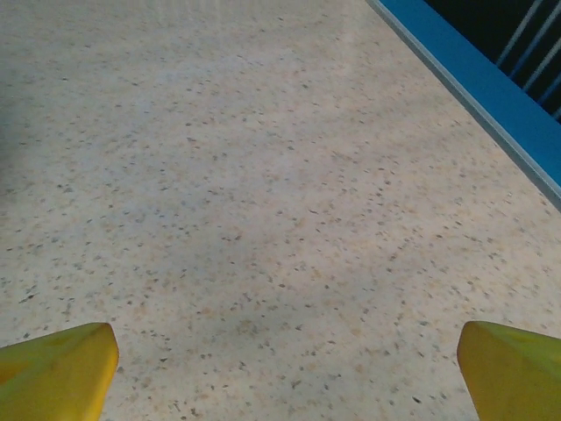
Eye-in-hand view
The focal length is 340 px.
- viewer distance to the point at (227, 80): 0.280 meters
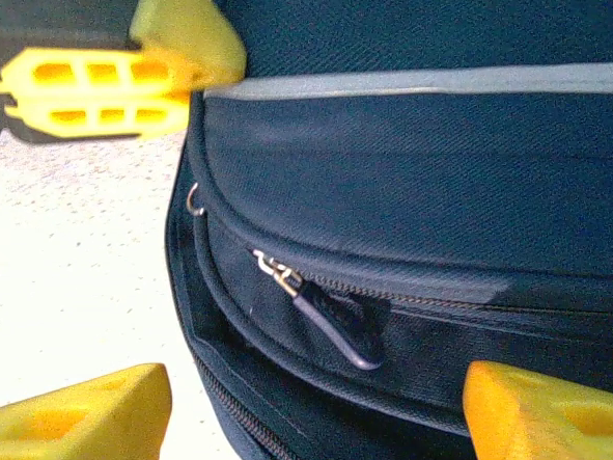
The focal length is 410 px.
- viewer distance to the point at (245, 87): 0.124 meters
